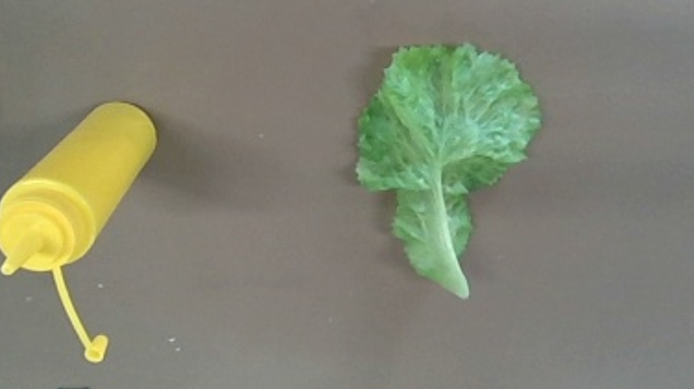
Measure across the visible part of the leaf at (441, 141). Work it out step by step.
Actual span ≈ 13.7 cm
Opposite edges: (400, 238), (480, 51)
Span in pixels = √((480 − 400)² + (238 − 51)²) = 203 px
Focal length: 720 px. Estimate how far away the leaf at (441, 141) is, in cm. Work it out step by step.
Depth = focal length × actual span ÷ span in pixels = 720 × 13.7 ÷ 203 = 48.6 cm
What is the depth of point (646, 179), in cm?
50.1
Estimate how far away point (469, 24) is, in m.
0.457
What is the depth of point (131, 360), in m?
0.548
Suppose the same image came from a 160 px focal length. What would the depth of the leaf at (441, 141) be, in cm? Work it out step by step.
Depth = focal length × actual span ÷ span in pixels = 160 × 13.7 ÷ 203 = 10.8 cm
